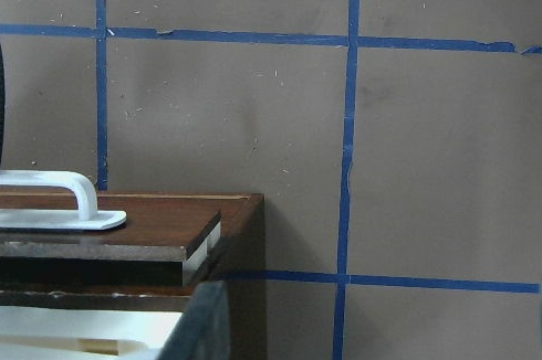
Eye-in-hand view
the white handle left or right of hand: left
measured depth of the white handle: 37.5 cm
